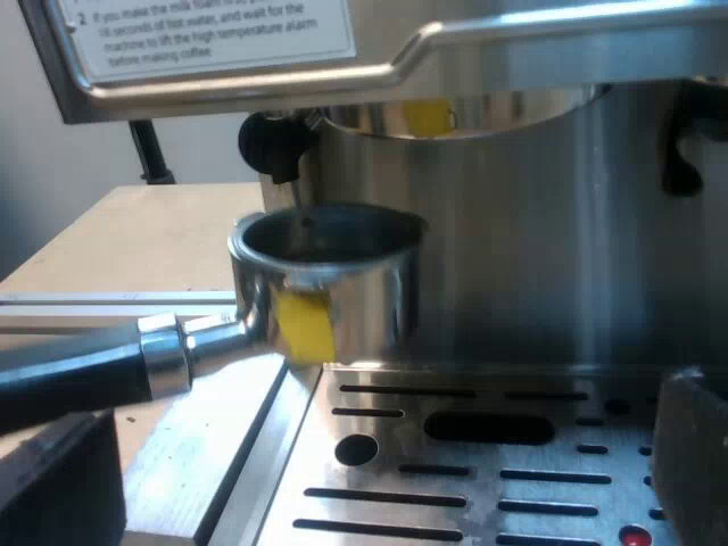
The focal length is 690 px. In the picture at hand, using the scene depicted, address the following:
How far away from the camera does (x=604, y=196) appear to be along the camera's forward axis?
0.28 m

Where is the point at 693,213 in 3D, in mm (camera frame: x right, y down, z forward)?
(127, -29, 280)

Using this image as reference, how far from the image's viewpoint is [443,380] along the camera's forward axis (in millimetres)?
332

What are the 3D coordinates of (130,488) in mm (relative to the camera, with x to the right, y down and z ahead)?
(-107, 89, 308)

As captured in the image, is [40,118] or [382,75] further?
[40,118]

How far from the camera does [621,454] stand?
0.922 feet

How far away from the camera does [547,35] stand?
150 millimetres

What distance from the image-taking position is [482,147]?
0.28 meters

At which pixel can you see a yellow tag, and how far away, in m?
(305, 324), 0.206 m

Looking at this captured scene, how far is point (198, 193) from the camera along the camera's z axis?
0.72 m

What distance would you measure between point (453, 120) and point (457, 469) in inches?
6.22

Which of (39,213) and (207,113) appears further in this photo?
(39,213)

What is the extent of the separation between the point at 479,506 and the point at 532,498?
2.1 centimetres

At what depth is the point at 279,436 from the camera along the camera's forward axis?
1.049ft

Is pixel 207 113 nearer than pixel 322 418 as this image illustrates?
Yes

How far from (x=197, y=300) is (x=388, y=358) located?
19.2 centimetres

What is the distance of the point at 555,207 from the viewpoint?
28.8cm

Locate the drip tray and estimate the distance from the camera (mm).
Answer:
(478, 484), 277 mm

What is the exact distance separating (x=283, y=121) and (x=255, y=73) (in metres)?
0.12

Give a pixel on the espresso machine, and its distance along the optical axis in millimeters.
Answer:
[546,251], 299 millimeters
